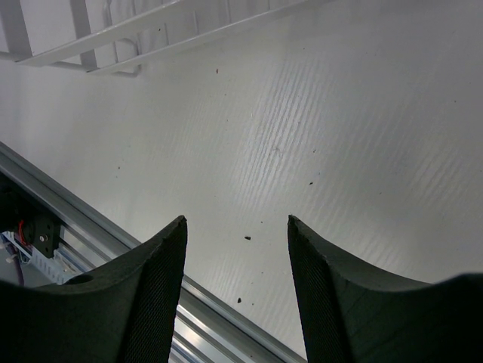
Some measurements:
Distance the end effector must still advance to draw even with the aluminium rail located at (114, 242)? 10.1 cm from the fingertips.
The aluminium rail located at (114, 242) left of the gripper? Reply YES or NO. YES.
